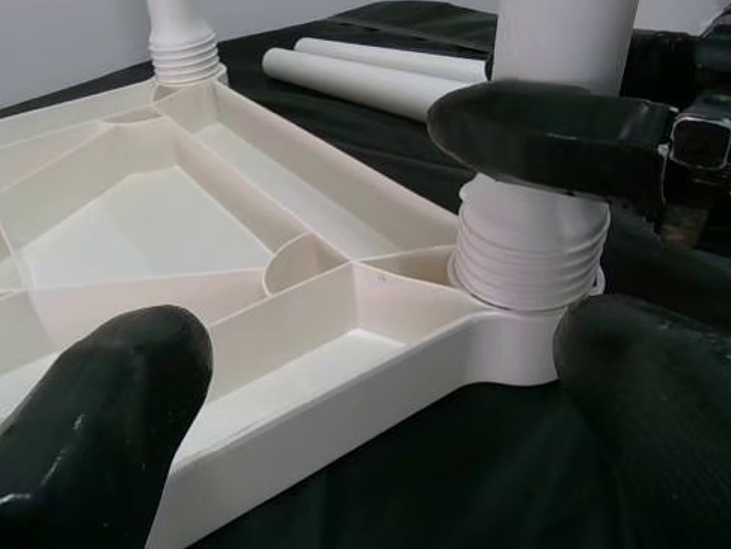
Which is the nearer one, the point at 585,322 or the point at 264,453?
the point at 585,322

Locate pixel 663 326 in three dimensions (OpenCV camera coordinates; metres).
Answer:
(0.039, 0.007, 0.081)

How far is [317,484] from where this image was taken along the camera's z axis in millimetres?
189

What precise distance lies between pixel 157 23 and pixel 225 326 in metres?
0.293

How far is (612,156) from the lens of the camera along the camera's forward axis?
0.137 metres

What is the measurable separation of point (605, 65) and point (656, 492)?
0.388ft

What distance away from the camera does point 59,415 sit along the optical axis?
6.3 centimetres

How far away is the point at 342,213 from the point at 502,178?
14.7 centimetres

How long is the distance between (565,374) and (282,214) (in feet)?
0.599

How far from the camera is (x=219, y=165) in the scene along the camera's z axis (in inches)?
12.26

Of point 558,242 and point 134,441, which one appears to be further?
point 558,242

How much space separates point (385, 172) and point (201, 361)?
254 mm

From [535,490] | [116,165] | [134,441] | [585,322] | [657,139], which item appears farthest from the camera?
[116,165]

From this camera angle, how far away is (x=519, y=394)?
0.696ft

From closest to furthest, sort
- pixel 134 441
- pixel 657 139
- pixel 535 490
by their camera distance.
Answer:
pixel 134 441
pixel 657 139
pixel 535 490

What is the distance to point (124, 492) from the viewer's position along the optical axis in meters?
0.067

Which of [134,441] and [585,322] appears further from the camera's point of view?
[585,322]

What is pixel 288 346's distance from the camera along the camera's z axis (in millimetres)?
217

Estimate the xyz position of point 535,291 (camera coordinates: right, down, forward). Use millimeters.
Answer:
(54, 6, 195)

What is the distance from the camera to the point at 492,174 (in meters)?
0.162

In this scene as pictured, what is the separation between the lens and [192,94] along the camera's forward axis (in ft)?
1.296

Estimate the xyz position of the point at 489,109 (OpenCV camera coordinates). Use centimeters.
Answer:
(3.0, -4.1, 15.2)
